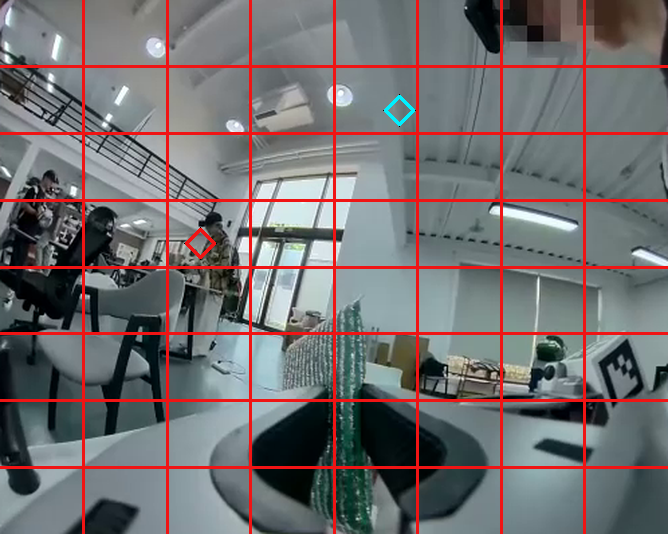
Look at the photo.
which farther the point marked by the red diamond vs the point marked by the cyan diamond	the point marked by the red diamond
